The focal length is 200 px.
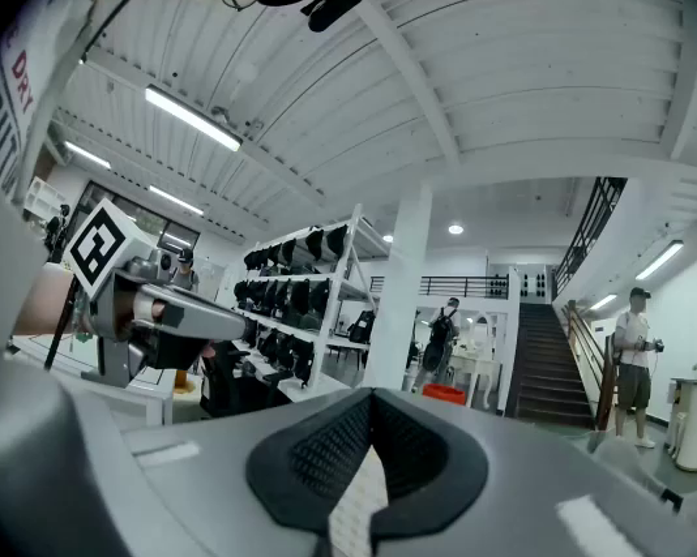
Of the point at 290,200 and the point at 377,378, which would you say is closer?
the point at 377,378

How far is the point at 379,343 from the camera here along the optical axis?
141.1 centimetres

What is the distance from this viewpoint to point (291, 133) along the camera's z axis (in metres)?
1.866

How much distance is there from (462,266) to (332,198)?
6.053m

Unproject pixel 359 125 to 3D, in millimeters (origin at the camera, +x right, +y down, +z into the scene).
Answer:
(67, -1442, 1616)

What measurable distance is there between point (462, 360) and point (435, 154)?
293.6cm

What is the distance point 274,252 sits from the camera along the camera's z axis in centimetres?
199.4

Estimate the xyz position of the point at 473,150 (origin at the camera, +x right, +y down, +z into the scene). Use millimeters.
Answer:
(1107, -1214, 1434)

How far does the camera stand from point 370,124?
5.167 feet

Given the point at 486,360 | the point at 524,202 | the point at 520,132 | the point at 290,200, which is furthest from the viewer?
the point at 524,202

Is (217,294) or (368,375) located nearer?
(368,375)

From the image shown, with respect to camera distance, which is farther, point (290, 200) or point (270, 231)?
point (270, 231)

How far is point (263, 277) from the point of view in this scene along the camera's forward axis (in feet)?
6.705

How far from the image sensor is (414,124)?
1.439 m

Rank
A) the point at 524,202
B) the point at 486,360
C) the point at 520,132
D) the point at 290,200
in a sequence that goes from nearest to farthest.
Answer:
the point at 520,132 < the point at 486,360 < the point at 290,200 < the point at 524,202

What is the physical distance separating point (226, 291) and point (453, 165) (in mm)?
5492

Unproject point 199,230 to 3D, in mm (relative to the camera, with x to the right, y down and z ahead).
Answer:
(-4061, -1334, 4738)

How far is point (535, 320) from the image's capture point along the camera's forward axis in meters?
3.784

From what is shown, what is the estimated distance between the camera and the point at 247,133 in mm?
1942

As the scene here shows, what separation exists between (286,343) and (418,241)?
1319 millimetres

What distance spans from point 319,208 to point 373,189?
0.971 m

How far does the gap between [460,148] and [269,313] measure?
8.560 feet

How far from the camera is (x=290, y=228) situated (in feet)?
14.075
